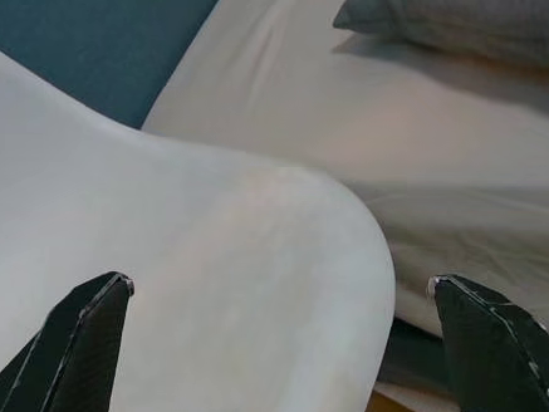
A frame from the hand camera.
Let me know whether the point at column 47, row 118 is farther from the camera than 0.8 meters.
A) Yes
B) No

B) No

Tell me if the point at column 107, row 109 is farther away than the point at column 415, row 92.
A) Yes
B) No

A) Yes

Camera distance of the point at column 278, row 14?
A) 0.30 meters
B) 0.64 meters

B) 0.64 meters

